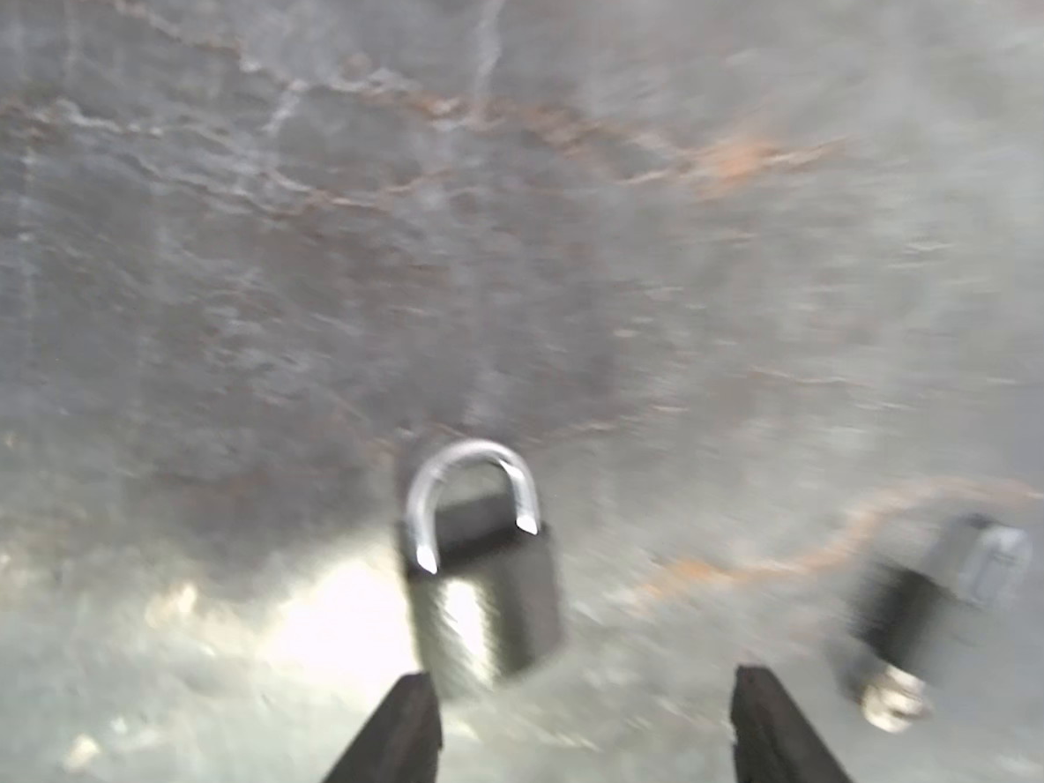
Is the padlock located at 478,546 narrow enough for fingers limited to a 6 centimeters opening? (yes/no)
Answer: yes
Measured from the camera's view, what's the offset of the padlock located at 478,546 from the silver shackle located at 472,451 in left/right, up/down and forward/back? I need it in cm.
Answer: right 0.1 / down 2.0 / forward 0.2
